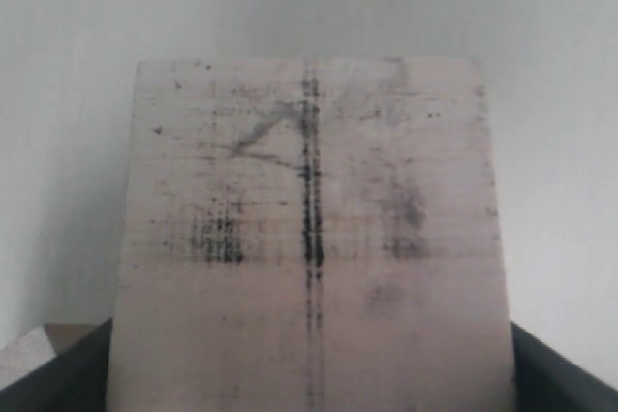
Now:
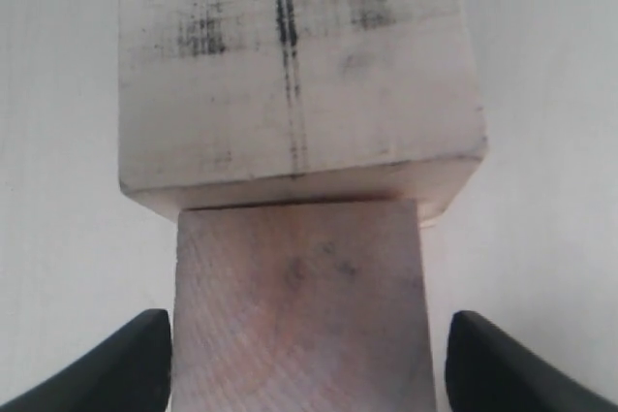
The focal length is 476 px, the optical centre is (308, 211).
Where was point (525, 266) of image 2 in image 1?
out of view
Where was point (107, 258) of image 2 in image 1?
hidden
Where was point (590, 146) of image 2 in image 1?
out of view
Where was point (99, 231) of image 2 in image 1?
hidden
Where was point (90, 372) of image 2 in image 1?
on the gripper
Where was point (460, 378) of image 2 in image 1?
on the gripper
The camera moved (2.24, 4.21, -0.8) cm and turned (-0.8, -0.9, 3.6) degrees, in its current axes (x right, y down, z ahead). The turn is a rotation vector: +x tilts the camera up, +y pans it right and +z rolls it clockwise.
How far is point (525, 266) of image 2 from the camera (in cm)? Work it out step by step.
In image 1: out of view, so can't triangulate
Depth: about 16.5 cm
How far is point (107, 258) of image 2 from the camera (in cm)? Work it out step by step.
In image 1: hidden, so can't triangulate
Depth: about 18.4 cm
